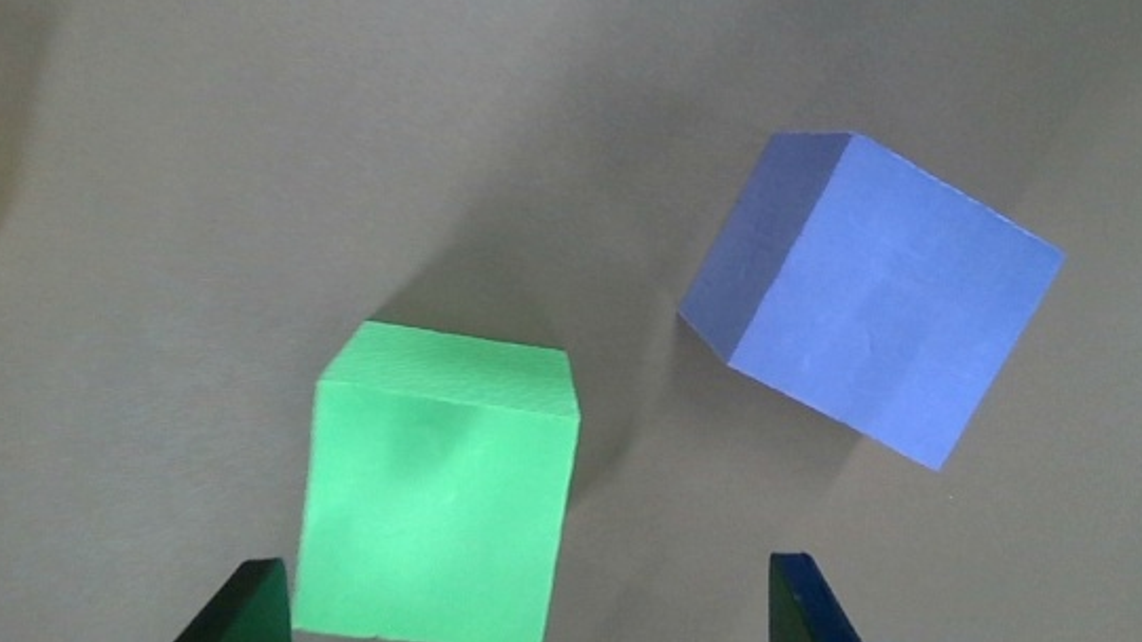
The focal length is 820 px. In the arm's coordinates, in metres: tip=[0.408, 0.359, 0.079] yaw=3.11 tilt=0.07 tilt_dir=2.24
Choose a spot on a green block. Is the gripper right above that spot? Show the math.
Green block: at (435, 484)
Going straight down, the gripper lands at: (530, 527)
Gap right in the image ≈ -0.020 m
Gap up in the image ≈ 0.010 m
Image right, in the arm's axes = (cos(yaw), sin(yaw)) = (cos(3.11), sin(3.11)) = (-1.000, 0.032)
Image up, in the arm's axes = (-sin(yaw), cos(yaw)) = (-0.032, -1.000)
Move = gap right · image right + gap up · image up = -0.020 · (-1.000, 0.032) + 0.010 · (-0.032, -1.000) = (0.020, -0.011) m
Target = tip + move = (0.408, 0.359) + (0.020, -0.011) = (0.428, 0.348) m
Distance to move = √(0.020² + (-0.011)²) = 0.023 m
Lined up (within 0.02 m)? 0.023 ≥ 0.02, so no
